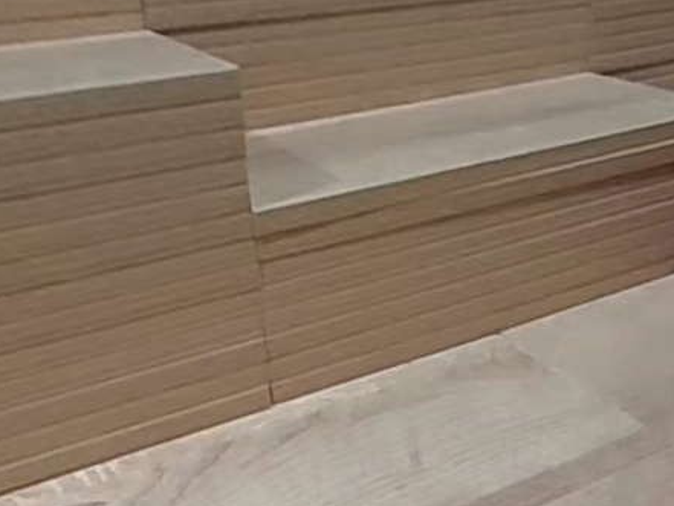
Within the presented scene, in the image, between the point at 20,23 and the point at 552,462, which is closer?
the point at 552,462

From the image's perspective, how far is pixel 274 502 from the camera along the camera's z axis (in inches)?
14.07

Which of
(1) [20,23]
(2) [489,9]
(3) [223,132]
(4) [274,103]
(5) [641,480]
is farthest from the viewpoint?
(2) [489,9]

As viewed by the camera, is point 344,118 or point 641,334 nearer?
point 641,334

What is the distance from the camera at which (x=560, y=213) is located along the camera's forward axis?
0.472 metres

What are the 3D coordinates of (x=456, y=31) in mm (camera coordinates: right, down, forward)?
(77, -141, 572)

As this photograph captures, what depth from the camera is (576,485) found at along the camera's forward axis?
1.132ft

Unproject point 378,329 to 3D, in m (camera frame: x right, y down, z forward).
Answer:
(0.021, 0.038, 0.441)

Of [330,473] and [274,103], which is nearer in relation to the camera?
[330,473]

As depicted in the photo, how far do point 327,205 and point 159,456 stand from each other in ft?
0.437

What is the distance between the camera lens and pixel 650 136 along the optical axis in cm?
49.0

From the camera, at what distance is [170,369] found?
1.327 feet

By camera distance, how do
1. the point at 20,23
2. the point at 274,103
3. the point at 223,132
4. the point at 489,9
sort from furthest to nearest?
the point at 489,9, the point at 274,103, the point at 20,23, the point at 223,132

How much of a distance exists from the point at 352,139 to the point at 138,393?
0.182 m

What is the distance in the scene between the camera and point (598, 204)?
487mm

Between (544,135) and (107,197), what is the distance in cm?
23.0

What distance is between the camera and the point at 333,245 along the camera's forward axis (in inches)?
16.51

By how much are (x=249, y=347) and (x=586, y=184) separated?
20.1 cm

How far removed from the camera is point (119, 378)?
39.6 cm

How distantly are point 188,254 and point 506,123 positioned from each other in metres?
0.202

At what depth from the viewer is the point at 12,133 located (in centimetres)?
34.5

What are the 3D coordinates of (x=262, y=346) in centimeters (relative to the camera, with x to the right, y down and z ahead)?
(-3.4, 4.3, 41.9)

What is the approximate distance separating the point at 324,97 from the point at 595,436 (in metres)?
0.259
